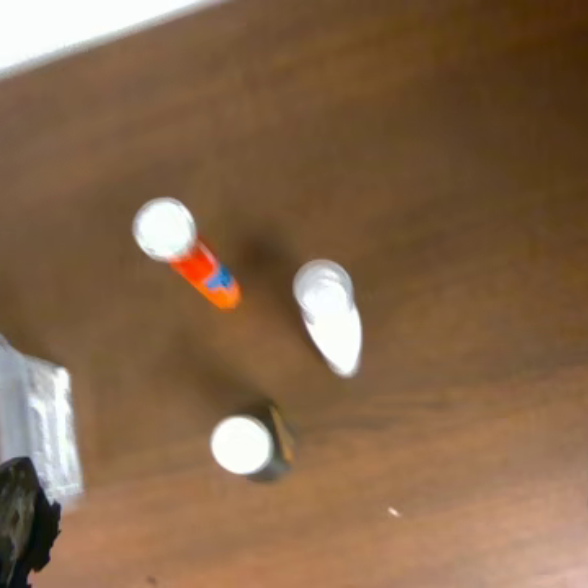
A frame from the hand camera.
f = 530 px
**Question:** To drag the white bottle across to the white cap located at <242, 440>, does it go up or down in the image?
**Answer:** down

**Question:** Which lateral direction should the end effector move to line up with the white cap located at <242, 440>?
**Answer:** left

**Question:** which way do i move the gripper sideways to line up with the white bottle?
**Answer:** right

